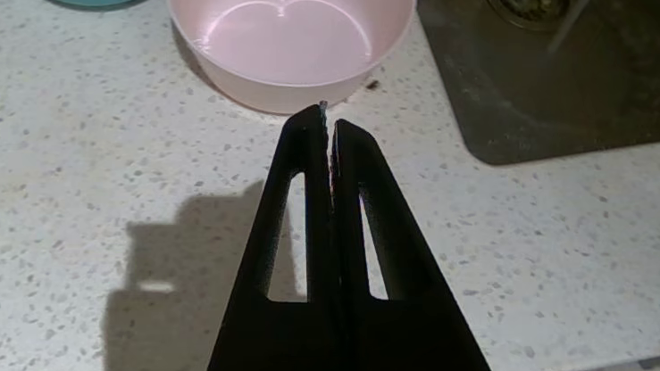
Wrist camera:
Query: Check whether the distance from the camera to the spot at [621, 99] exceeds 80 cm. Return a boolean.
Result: False
